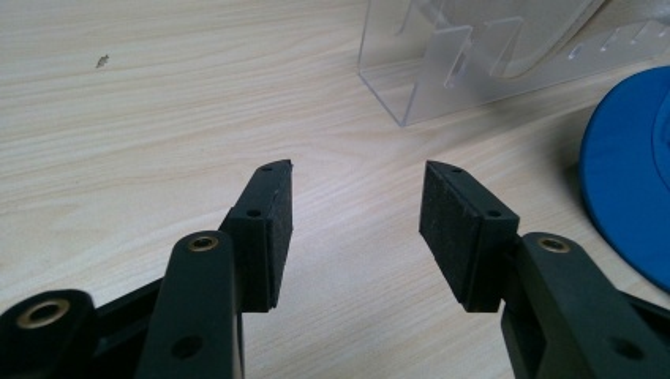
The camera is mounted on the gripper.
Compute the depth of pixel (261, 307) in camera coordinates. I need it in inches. 3.3 inches
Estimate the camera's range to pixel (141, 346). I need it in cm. 6.3 centimetres
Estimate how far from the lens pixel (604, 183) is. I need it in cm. 20.0 centimetres
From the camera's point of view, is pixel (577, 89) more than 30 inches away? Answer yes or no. no
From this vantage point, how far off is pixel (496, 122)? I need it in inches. 9.7 inches
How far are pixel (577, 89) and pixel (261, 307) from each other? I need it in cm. 31.6 centimetres
